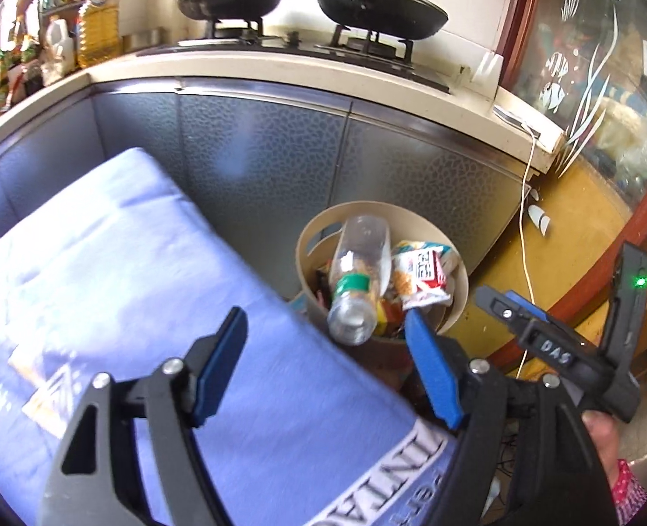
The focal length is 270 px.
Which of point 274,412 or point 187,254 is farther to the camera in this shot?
point 187,254

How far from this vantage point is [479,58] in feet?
1.884

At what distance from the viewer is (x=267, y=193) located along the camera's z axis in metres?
0.575

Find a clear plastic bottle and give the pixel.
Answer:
(359,272)

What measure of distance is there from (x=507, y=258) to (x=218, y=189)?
0.681 metres

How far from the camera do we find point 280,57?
356 mm

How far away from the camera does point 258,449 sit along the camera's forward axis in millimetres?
142

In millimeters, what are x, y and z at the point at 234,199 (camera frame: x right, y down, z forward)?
(-215, -151, 612)

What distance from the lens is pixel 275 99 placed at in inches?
16.27

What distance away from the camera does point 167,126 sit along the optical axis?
0.500 metres

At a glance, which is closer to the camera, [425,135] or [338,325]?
[338,325]

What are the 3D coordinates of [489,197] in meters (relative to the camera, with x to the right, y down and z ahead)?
(0.316, -0.120, 0.433)

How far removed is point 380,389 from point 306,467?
78mm

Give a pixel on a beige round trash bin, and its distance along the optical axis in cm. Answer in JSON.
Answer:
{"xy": [304, 240], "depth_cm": 32.1}

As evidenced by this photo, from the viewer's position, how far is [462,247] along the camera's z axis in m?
0.533

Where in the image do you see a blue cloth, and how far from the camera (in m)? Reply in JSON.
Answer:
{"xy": [124, 277], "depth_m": 0.185}

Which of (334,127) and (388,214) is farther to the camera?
(334,127)

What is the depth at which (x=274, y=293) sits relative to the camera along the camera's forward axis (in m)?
0.212

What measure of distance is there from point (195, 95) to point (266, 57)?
0.186 meters

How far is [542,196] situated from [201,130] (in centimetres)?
72.0

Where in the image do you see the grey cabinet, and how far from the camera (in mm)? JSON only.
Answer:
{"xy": [277, 145], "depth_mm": 483}
